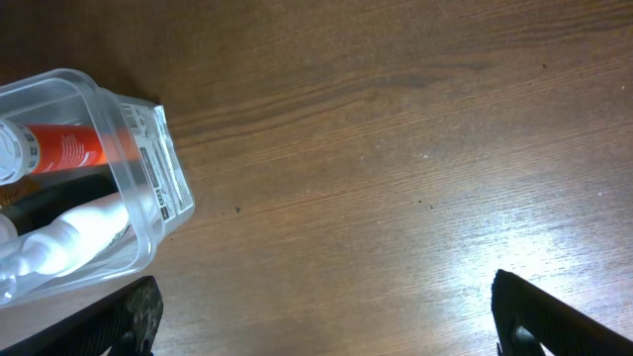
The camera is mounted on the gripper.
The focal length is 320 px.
Query: If the hand keeps moving straight where it points, how far until the fingertips are level with the white bottle?
Result: 83 millimeters.
Query: Does the white bottle lie left or right of the jaws?
Result: Left.
